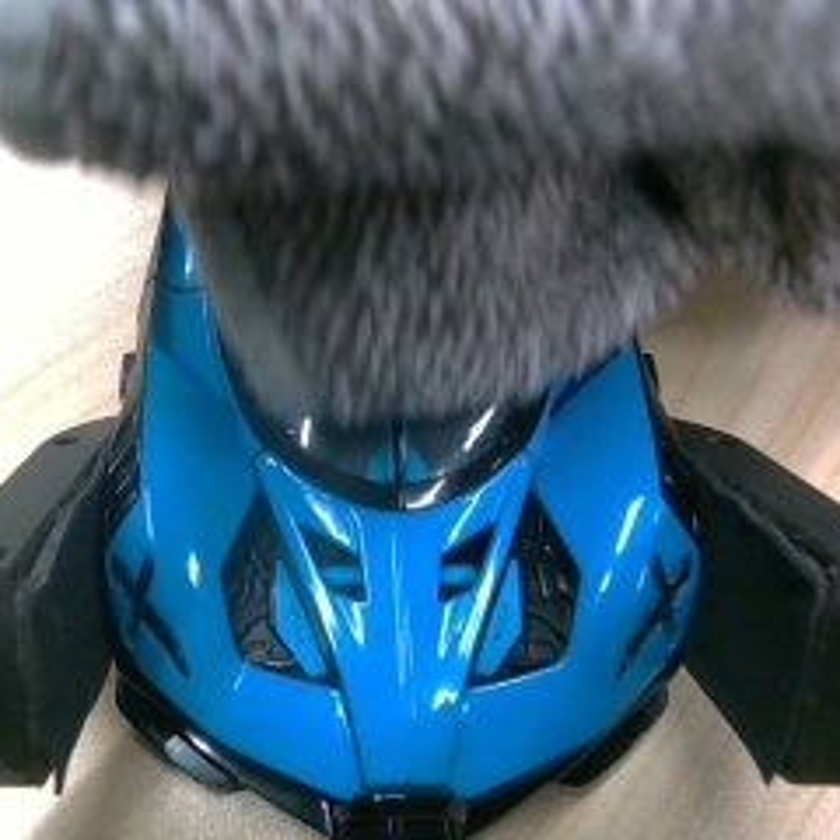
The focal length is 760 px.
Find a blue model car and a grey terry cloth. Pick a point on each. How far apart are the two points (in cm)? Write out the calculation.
Blue model car: pixel (400, 586), depth ≈ 6.8 cm
Grey terry cloth: pixel (467, 169), depth ≈ 6.5 cm
Gap across the image ≈ 3.7 cm
Depth gap = 6.8 − 6.5 = 0.3 cm
Distance = √(gap across the image² + depth gap²) = √(3.7² + 0.3²) = 3.7 cm
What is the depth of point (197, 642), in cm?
7.0
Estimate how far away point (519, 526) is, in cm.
7.0
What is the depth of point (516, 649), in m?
0.068
